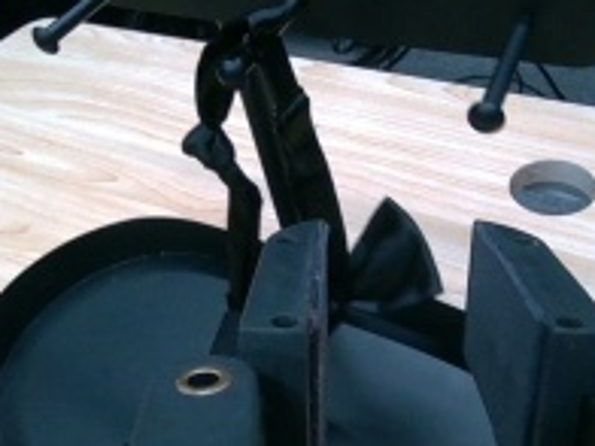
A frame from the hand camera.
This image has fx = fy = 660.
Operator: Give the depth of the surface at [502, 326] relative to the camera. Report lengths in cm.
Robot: approx. 8.7 centimetres
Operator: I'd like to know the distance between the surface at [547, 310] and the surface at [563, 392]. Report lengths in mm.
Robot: approx. 10 millimetres
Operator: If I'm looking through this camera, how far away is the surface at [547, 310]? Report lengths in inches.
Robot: approx. 3.0 inches
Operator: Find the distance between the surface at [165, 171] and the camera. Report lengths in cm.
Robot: approx. 46.2 centimetres
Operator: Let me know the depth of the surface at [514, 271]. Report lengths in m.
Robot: approx. 0.087 metres
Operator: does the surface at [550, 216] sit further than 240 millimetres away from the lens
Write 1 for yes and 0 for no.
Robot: 1
